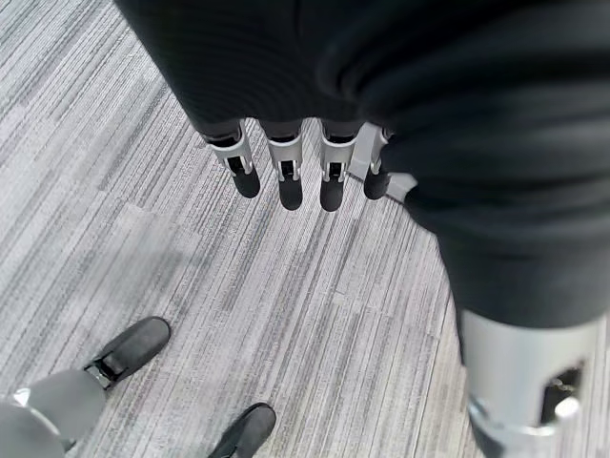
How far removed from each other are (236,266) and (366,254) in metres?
0.289

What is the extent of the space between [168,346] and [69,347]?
0.493ft

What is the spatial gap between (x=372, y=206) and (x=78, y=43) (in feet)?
2.220

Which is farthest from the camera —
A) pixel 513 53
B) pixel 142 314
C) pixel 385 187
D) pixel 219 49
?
pixel 142 314

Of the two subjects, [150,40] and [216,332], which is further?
[216,332]

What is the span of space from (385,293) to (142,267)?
19.68 inches

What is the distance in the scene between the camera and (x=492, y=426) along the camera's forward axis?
70mm

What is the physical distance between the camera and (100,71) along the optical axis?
0.578 metres

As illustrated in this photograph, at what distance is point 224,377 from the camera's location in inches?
21.96

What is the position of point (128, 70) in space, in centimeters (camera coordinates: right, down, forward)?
(-36.0, -34.7, 58.9)

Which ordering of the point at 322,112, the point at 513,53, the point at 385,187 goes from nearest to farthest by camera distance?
the point at 513,53
the point at 322,112
the point at 385,187

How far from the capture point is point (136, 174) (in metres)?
0.561

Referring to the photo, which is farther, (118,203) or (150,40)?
(118,203)

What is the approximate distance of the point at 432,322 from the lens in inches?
28.42

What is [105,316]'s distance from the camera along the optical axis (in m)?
0.517

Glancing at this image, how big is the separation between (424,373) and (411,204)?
29.01 inches

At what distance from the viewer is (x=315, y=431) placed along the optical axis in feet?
1.960

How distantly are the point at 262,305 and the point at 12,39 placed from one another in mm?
687

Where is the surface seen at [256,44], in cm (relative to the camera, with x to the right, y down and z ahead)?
(-1.1, -4.2, 6.2)

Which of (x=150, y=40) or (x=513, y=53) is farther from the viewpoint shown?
(x=150, y=40)

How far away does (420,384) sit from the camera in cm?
68.9

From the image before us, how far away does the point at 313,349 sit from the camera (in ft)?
2.015

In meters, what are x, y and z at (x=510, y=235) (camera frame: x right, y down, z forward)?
(0.033, -0.002, 0.051)
